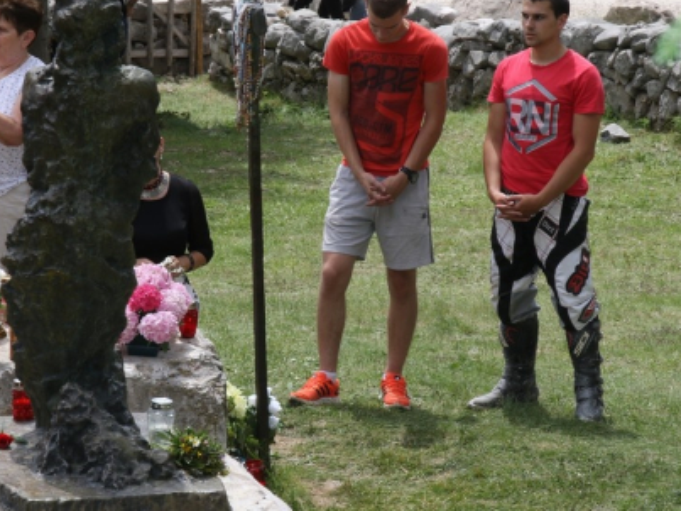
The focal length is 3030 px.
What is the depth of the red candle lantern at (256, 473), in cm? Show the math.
Endpoints: (250, 458), (264, 485)
Physical size ≈ 11.5 cm
Size in the image = √((264 − 250)² + (485 − 458)²) = 30 px
Depth = focal length × physical size / size in the image = 3030 × 11.5 / 30 = 1161.5 cm
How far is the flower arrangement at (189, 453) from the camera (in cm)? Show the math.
Endpoints: (165, 449), (220, 449)
Physical size ≈ 17.2 cm
Size in the image = 220 − 165 = 55 px
Depth = focal length × physical size / size in the image = 3030 × 17.2 / 55 = 947.6 cm
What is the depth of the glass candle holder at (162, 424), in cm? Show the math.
Endpoints: (160, 397), (160, 445)
Physical size ≈ 15.7 cm
Size in the image = 445 − 397 = 48 px
Depth = focal length × physical size / size in the image = 3030 × 15.7 / 48 = 991.1 cm
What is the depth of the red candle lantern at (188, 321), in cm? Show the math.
Endpoints: (193, 303), (188, 339)
Physical size ≈ 14.4 cm
Size in the image = √((193 − 188)² + (339 − 303)²) = 36 px
Depth = focal length × physical size / size in the image = 3030 × 14.4 / 36 = 1212.0 cm
